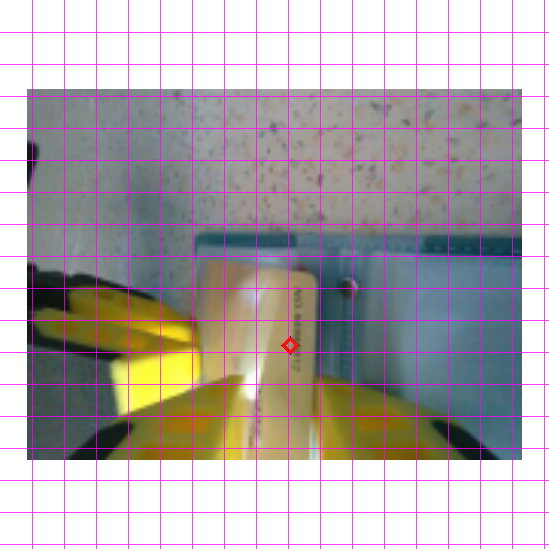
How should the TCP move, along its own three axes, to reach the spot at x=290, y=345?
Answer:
Right by 0.3 centimetres, then up by 1.2 centimetres, then forward by 0.7 centimetres
